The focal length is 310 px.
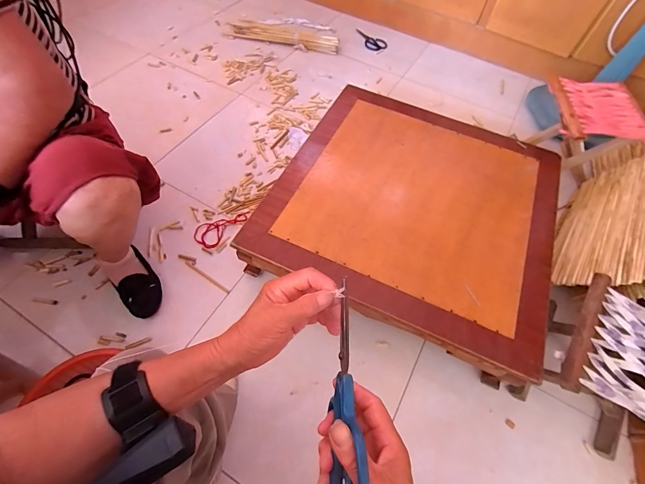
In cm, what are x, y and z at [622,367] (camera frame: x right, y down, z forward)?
(56.0, 23.5, 58.0)

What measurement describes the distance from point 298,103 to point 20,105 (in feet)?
2.88

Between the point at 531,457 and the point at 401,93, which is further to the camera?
the point at 401,93

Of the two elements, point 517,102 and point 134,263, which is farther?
point 517,102

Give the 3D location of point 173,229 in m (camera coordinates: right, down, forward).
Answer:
(-0.423, -0.034, 0.893)

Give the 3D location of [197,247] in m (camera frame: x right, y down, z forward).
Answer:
(-0.347, 0.016, 0.873)

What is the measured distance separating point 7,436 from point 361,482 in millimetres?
277

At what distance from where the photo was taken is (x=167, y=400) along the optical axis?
28.2 centimetres

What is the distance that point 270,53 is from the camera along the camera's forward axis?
134.1 cm

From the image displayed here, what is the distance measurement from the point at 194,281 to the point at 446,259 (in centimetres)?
64.6

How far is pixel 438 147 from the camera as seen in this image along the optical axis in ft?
2.80

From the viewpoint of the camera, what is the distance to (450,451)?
674 mm

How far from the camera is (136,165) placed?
530mm

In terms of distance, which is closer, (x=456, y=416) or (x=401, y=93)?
(x=456, y=416)

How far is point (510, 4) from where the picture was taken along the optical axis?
114.2cm

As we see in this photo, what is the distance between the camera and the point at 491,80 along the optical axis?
50.54 inches

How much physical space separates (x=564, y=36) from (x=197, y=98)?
4.474 ft

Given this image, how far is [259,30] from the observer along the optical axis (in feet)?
4.60

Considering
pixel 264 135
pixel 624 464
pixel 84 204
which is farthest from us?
pixel 264 135

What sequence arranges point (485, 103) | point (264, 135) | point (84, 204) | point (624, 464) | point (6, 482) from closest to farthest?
point (6, 482), point (84, 204), point (624, 464), point (264, 135), point (485, 103)

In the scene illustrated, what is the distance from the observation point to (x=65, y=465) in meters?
0.26

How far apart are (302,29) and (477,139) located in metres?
1.01

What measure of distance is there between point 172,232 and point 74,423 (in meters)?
0.69
